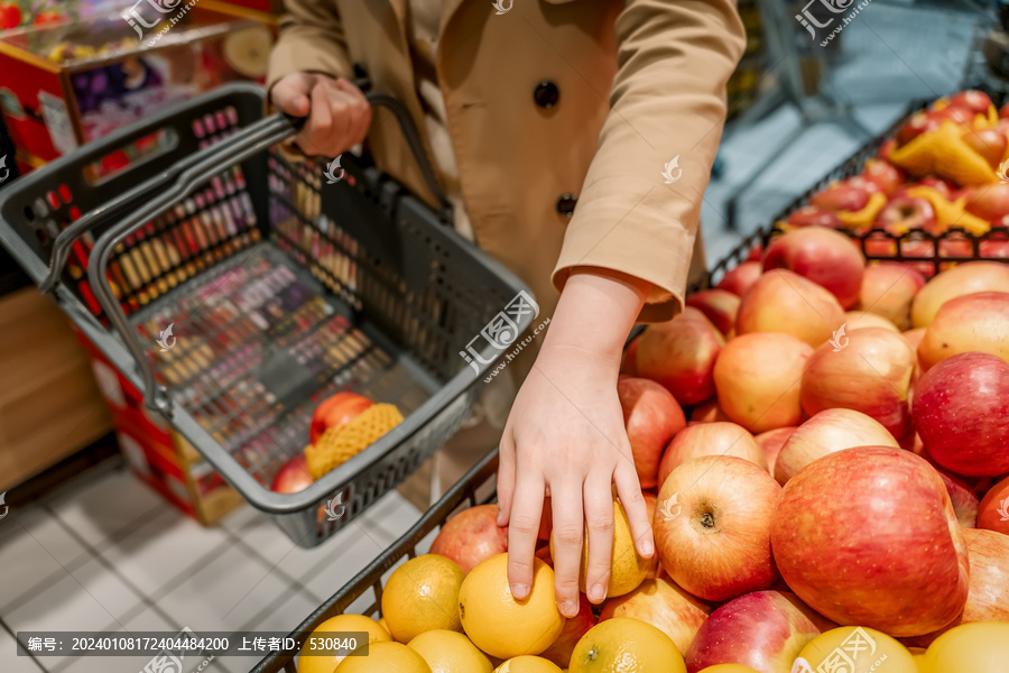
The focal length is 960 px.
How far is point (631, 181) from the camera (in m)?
0.443
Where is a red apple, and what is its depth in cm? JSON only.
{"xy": [872, 541], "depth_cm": 37.4}
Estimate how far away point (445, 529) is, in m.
0.466
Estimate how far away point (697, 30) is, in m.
0.469
